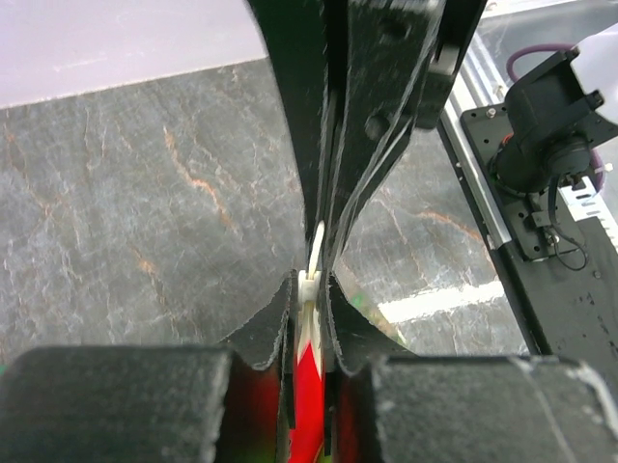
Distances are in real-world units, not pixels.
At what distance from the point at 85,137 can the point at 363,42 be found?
497mm

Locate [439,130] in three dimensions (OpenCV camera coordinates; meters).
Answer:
(0.157, -0.128, 0.472)

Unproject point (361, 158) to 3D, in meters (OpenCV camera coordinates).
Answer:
(0.016, -0.026, 0.132)

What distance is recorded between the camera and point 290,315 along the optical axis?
0.101 meters

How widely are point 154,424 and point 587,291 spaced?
46.7cm

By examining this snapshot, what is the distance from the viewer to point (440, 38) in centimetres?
13.4

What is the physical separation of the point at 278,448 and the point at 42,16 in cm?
60.8

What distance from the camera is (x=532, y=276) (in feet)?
1.304

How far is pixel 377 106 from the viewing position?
0.117m

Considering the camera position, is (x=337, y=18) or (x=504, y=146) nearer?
(x=337, y=18)

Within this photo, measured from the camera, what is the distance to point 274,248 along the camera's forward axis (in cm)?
41.9

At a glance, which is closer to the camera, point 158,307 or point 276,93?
point 158,307

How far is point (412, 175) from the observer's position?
44.9 cm

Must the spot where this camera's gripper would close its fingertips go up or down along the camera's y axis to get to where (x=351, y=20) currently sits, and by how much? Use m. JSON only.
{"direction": "up", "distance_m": 0.072}

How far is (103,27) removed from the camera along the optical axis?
49.1 centimetres

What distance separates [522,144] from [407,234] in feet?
0.470

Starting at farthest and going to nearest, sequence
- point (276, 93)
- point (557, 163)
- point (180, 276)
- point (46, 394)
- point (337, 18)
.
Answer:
point (276, 93)
point (180, 276)
point (557, 163)
point (337, 18)
point (46, 394)

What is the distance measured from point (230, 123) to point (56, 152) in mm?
223

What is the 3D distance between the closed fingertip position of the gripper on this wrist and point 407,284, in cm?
27.1

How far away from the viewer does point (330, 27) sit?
0.103m

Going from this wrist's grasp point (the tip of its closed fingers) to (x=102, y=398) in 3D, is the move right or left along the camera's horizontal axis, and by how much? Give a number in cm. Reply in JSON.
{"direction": "left", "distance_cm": 1.6}

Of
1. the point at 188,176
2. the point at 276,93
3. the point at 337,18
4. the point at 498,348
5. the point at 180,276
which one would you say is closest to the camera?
the point at 337,18

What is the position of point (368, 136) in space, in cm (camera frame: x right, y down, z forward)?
(1.8, -3.2, 12.6)

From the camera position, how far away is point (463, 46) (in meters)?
0.134

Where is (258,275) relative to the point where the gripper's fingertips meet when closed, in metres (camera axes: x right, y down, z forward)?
(-0.059, 0.027, 0.258)

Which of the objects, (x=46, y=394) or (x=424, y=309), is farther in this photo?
(x=424, y=309)

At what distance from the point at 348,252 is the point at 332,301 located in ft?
1.010
